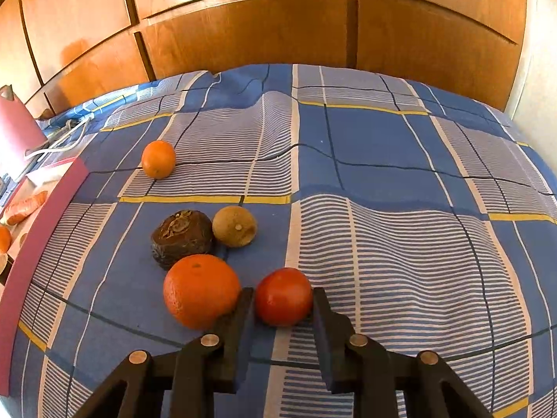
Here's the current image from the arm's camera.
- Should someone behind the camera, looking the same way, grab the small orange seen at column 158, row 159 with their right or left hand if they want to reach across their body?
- Right.
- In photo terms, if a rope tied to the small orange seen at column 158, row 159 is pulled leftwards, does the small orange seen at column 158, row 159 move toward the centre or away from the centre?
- Away from the centre.
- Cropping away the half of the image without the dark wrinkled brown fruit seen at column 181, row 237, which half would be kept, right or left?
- Left.
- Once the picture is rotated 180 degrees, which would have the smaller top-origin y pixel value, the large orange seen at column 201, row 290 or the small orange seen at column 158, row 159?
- The large orange.
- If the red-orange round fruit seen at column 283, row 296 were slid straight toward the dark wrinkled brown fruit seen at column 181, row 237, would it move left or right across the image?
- Left.
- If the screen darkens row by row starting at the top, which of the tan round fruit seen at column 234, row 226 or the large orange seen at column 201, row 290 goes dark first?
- The tan round fruit.
